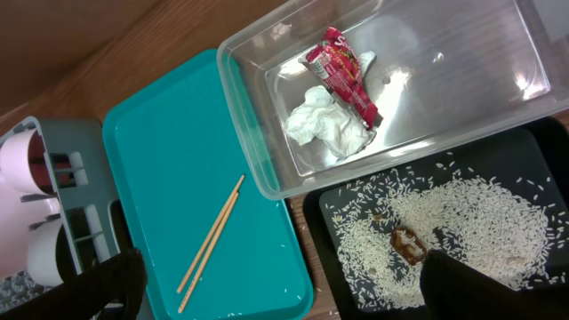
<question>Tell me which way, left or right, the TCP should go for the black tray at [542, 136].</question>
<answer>From what I can see, right.</answer>
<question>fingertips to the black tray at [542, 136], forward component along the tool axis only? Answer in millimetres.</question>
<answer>Around 205 mm to go.</answer>
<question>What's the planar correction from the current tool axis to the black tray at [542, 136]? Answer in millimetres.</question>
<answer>Go 265 mm right and 29 mm down.</answer>
